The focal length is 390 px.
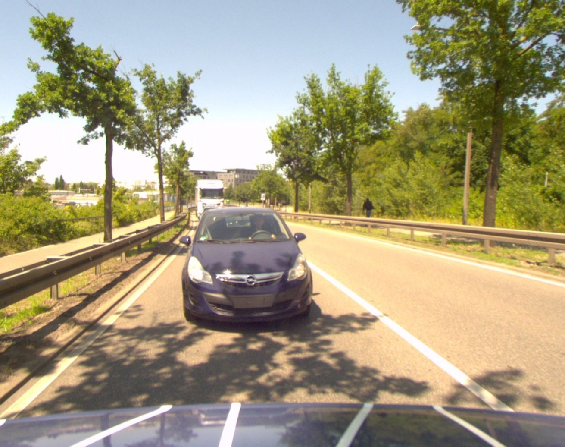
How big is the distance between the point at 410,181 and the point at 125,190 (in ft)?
88.0

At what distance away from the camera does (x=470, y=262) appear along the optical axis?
10.2 meters

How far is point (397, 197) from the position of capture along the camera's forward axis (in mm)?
32989

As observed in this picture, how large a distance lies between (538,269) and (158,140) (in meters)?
18.4

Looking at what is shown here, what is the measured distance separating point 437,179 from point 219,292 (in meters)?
31.7

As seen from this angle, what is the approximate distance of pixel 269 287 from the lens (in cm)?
468

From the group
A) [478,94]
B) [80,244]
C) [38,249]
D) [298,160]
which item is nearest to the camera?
[478,94]

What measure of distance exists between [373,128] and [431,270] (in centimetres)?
1465

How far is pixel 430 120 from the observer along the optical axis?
38636mm

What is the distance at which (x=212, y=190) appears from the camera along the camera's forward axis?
39419 mm

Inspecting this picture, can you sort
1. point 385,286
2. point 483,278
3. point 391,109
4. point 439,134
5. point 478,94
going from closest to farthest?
point 385,286
point 483,278
point 478,94
point 391,109
point 439,134

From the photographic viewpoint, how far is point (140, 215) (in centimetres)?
3295

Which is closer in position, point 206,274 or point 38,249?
point 206,274

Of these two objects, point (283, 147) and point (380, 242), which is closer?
point (380, 242)

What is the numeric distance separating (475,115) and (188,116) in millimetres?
15402

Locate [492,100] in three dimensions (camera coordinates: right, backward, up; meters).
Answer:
(5.50, -11.11, 3.30)

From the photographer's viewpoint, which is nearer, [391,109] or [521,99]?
[521,99]

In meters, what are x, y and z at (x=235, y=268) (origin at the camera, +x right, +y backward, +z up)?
(-0.61, -4.80, -0.54)

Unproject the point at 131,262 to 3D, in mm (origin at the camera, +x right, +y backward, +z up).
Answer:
(-4181, -10384, -1074)

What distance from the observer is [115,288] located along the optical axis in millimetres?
6931

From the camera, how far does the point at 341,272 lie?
939 cm

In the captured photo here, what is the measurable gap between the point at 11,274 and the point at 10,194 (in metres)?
8.74

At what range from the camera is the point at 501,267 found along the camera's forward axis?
368 inches
